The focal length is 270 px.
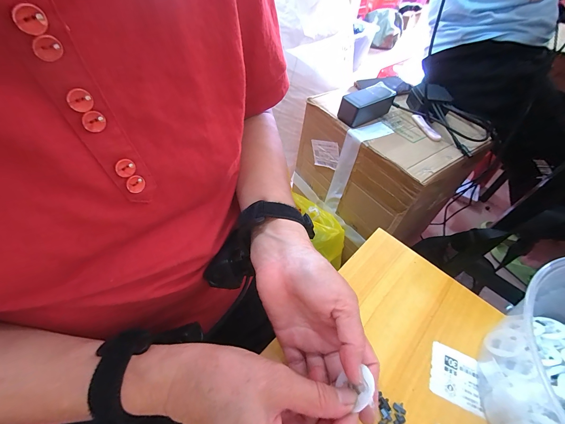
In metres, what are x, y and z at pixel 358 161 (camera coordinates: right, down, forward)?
(0.164, -0.109, 0.577)

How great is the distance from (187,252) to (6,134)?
0.142 meters

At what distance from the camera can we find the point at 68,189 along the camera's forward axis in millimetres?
167

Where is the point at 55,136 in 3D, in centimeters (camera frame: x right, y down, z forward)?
(-12.9, -4.3, 15.3)

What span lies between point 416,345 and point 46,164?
13.57 inches

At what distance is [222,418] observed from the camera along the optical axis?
155mm

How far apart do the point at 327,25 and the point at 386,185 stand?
1.423ft

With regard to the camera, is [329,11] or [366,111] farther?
[329,11]

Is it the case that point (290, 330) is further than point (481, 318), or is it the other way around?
point (481, 318)

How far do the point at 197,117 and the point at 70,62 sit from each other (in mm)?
82

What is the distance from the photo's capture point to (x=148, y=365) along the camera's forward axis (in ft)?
0.571

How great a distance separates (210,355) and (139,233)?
112 millimetres

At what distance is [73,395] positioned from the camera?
0.167 metres

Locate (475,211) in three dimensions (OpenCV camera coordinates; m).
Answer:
(0.826, -0.002, 1.144)

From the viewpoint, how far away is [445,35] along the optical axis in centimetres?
64.5

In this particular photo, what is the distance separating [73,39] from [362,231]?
2.061ft

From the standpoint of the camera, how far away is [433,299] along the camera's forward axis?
311mm

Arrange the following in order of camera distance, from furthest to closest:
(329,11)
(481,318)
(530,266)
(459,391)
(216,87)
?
(530,266)
(329,11)
(481,318)
(459,391)
(216,87)

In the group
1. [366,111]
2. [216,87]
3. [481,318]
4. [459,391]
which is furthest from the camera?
[366,111]

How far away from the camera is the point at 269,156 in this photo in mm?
300

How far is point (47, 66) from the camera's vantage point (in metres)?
0.138

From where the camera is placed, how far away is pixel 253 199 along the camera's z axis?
0.271 m

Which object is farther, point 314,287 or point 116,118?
point 314,287
